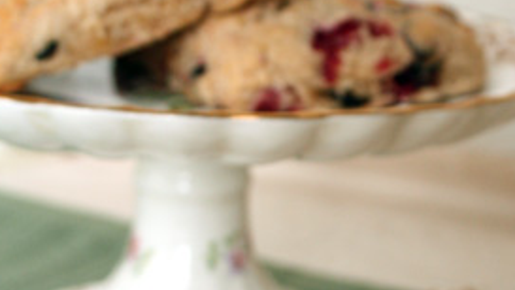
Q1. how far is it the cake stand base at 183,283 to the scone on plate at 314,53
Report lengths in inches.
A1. 3.3 inches.

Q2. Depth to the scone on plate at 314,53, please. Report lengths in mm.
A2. 525 millimetres.

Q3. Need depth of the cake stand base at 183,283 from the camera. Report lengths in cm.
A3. 56.8 centimetres.

